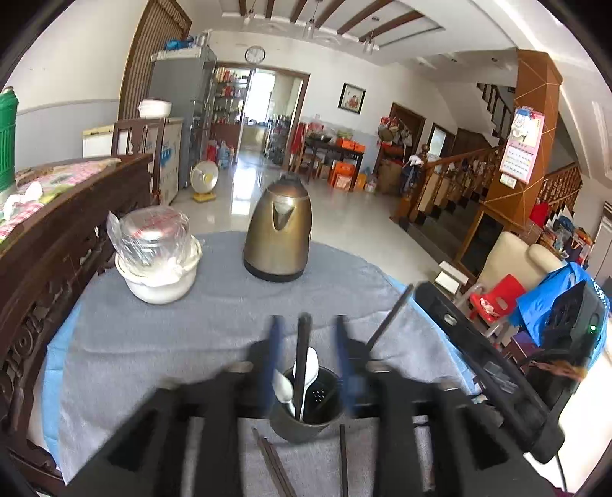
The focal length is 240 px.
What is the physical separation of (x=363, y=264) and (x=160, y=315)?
0.55 m

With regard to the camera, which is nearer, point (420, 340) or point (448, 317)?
point (448, 317)

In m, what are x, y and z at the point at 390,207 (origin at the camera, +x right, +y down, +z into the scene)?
(1.460, -0.952, 3.772)

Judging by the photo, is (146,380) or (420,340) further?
(420,340)

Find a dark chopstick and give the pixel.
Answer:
(302,356)

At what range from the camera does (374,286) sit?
60.2cm

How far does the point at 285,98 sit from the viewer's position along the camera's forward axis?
3.65m

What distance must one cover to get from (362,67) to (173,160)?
3826 mm

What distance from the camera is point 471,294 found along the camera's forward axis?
4.398 feet

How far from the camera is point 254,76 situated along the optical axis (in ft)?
10.42

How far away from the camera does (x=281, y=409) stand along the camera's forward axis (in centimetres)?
20.8

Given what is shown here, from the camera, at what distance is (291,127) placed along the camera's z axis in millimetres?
3839

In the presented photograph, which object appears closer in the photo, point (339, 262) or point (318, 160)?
point (339, 262)

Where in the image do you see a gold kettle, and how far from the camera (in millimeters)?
(277,237), 475 millimeters

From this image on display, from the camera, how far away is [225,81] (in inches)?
120.98

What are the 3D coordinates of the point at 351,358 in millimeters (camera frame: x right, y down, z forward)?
(18, 37, 84)

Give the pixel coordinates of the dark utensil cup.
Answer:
(306, 417)

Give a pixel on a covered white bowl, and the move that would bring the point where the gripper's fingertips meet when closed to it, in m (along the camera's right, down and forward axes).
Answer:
(157, 260), offset (-0.243, -0.038, 0.202)

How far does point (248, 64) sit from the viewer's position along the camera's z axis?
2.92 metres

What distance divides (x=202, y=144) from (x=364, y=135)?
10.027 ft

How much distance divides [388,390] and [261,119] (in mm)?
4845
